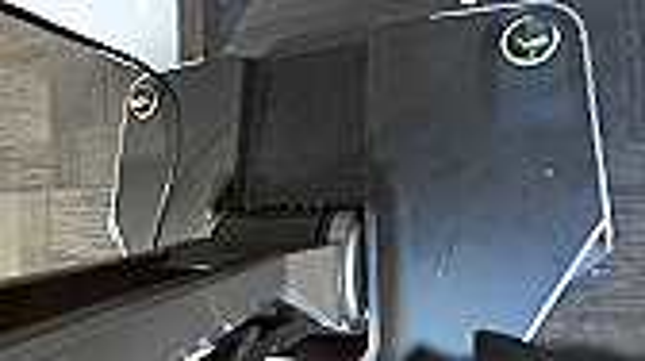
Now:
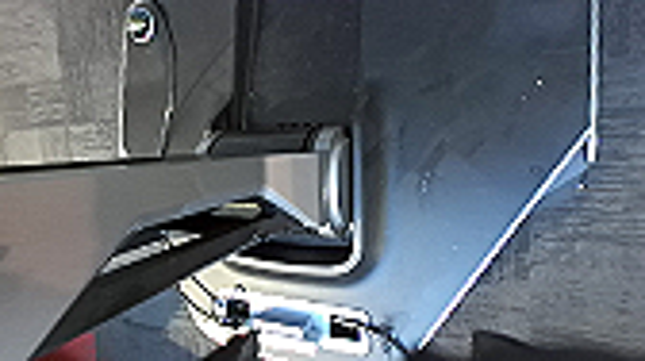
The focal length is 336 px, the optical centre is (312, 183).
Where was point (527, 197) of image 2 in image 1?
[550, 288]
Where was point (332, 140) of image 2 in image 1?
[347, 228]
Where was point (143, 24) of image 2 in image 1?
[147, 101]
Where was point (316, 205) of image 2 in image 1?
[335, 301]
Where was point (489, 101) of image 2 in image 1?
[500, 188]
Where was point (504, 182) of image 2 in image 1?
[524, 271]
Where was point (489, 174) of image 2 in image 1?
[507, 262]
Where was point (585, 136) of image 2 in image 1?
[600, 227]
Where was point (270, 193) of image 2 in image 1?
[292, 296]
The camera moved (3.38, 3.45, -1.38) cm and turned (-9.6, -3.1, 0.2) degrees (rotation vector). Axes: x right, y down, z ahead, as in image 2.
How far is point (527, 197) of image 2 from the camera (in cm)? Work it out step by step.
Same point in image 1: (550, 288)
Lens distortion: small
With the camera's turn undone = (550, 288) rotated by (9.6, 3.1, -0.2) degrees = (569, 231)
Disparity in x = 569 − 527 = 42 px
Pixels from centre = 569 − 312 = 257 px
Depth = (focal length × move right − pixels from centre × move ahead) / disparity = (336 × 3.38 − 257 × (-1.38)) / 42 = (1135.68 − (-354.66)) / 42 = 1490.34 / 42 = 35.5 cm
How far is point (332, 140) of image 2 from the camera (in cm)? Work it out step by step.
Same point in image 1: (347, 228)
Lens distortion: small
With the camera's turn undone = (347, 228) rotated by (9.6, 3.1, -0.2) degrees = (365, 171)
Disparity in x = 365 − 332 = 33 px
Pixels from centre = 365 − 312 = 53 px
Depth = (focal length × move right − pixels from centre × move ahead) / disparity = (336 × 3.38 − 53 × (-1.38)) / 33 = (1135.68 − (-73.14)) / 33 = 1208.82 / 33 = 36.6 cm
